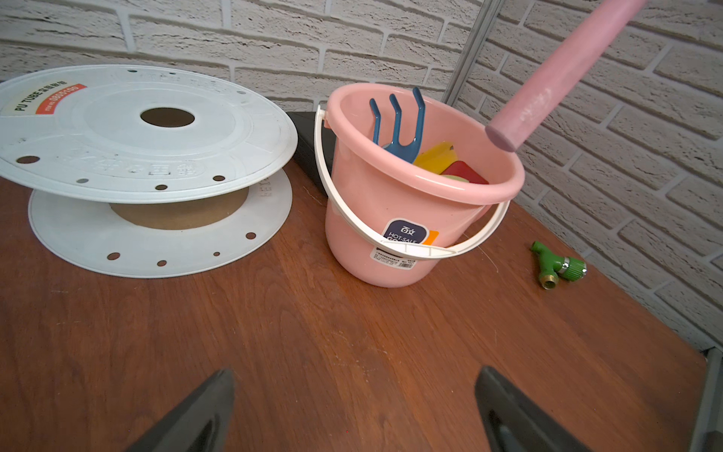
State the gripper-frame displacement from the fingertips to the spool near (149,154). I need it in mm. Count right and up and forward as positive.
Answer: -203, +40, +193
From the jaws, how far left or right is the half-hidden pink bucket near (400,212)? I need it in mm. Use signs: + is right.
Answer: +41
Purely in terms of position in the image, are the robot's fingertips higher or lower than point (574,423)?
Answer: higher
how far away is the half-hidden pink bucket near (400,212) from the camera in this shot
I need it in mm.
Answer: 233
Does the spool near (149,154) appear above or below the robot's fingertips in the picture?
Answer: above
